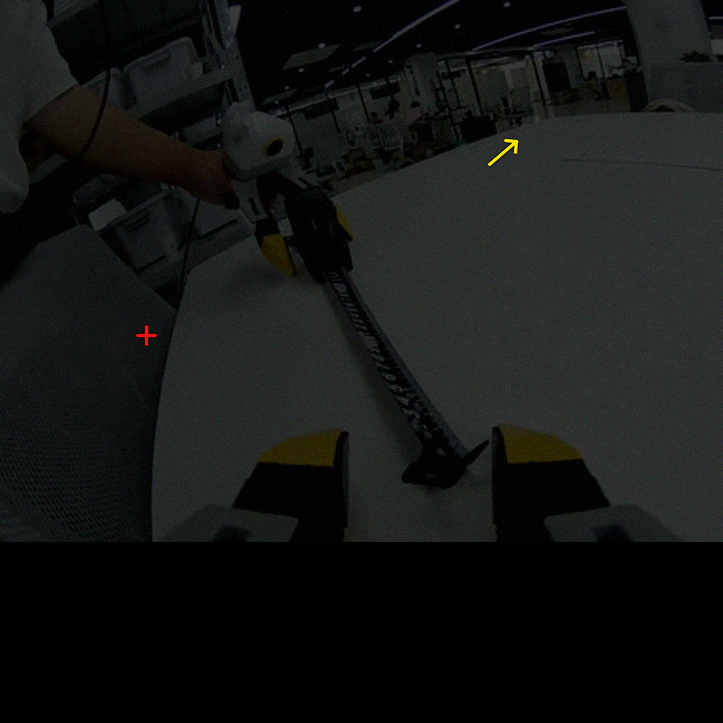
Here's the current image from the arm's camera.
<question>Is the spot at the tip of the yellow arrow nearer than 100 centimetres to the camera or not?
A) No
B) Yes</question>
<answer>B) Yes</answer>
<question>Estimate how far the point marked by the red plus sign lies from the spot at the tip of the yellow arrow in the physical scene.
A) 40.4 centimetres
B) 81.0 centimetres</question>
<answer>B) 81.0 centimetres</answer>
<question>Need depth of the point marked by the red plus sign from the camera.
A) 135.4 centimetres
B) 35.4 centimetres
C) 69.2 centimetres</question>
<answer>B) 35.4 centimetres</answer>
